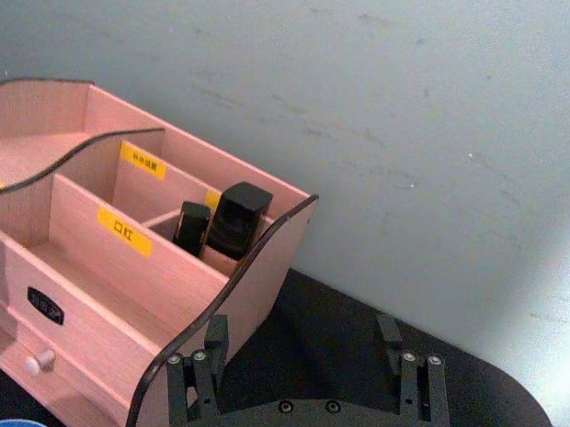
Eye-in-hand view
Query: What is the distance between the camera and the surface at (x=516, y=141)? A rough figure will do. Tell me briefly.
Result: 343 millimetres from the camera.
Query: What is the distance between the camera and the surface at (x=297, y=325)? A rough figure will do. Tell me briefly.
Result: 363 millimetres from the camera.
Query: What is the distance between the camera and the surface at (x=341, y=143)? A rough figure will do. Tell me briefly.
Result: 393 millimetres from the camera.
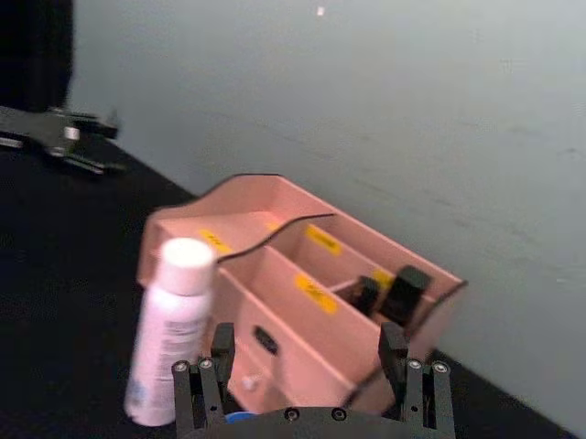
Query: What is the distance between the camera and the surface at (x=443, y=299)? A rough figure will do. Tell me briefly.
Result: 300 millimetres from the camera.
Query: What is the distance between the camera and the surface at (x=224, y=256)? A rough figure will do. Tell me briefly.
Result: 340 millimetres from the camera.
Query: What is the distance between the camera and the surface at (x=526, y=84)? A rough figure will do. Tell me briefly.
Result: 386 millimetres from the camera.
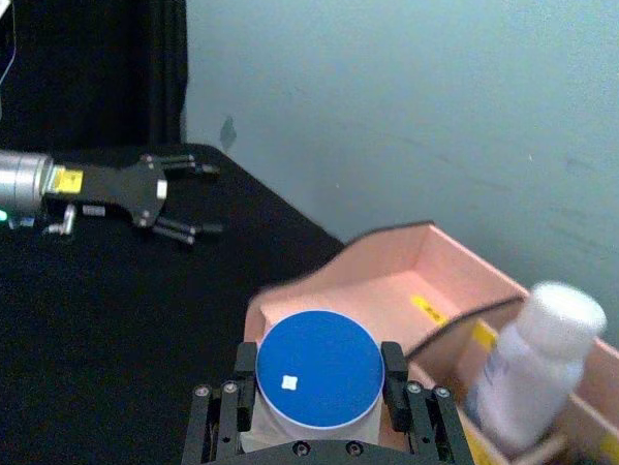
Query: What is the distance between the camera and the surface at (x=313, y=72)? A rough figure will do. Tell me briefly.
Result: 592 millimetres from the camera.
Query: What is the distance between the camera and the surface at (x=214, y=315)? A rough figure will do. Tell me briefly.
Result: 436 millimetres from the camera.
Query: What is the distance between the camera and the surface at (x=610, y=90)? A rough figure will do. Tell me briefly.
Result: 321 millimetres from the camera.
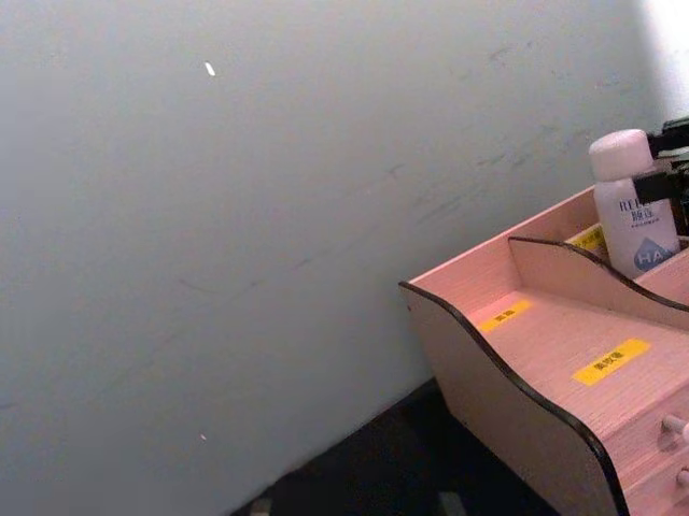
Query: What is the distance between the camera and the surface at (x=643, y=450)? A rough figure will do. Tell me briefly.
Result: 269 millimetres from the camera.
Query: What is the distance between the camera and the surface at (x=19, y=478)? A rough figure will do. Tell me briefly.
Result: 363 millimetres from the camera.
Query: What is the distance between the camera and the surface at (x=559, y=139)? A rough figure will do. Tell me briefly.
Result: 501 millimetres from the camera.
